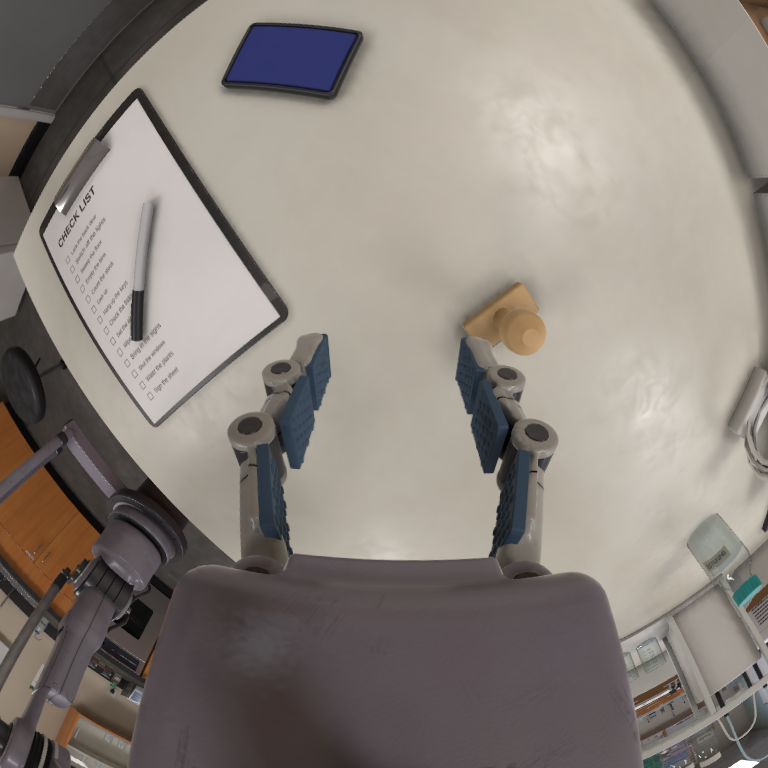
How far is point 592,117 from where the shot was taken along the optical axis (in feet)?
0.64

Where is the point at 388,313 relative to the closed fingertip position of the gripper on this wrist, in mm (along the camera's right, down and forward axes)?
(0, -55, 138)

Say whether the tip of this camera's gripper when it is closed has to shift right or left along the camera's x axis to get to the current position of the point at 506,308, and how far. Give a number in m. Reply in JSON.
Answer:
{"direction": "right", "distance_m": 0.093}

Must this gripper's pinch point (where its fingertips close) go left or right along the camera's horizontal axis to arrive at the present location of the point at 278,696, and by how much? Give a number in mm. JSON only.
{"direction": "left", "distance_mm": 18}

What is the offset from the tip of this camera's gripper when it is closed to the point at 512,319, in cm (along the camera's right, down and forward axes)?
(7.9, -3.8, 6.6)

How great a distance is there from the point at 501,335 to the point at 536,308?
64mm

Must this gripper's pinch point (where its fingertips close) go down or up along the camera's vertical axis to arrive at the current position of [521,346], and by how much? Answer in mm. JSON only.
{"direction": "up", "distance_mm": 21}

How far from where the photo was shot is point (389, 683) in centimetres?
3.2

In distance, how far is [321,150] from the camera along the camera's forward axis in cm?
22.6

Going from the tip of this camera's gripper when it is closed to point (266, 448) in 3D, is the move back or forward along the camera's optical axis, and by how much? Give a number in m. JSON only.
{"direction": "back", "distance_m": 0.051}

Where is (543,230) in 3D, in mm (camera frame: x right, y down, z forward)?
(134, -129, 243)

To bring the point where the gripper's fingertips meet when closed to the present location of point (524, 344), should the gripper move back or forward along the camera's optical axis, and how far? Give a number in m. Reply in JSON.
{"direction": "forward", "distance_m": 0.064}

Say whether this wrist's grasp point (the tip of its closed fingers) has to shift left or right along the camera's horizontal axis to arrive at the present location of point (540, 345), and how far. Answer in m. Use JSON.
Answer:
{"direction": "right", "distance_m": 0.100}

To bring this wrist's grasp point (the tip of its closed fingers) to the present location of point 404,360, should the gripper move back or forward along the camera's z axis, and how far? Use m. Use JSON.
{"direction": "forward", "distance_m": 0.153}

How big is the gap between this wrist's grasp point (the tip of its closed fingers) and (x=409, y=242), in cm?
15.9

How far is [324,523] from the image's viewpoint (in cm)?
37.2

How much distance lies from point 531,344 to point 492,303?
0.219 feet

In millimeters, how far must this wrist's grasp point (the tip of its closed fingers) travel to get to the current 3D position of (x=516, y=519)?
82

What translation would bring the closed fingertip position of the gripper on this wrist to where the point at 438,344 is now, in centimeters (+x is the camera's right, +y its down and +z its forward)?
(4.3, -3.0, 14.6)
